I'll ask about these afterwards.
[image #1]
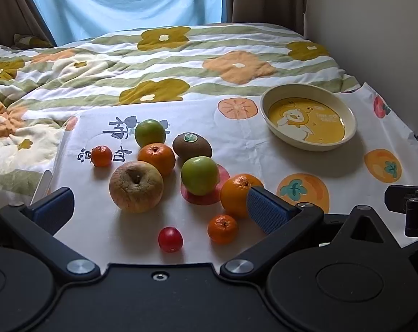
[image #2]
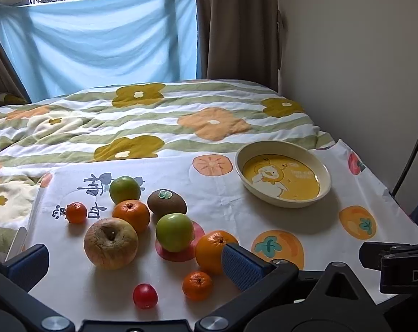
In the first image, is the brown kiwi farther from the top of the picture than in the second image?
no
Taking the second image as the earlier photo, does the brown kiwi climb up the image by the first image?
yes
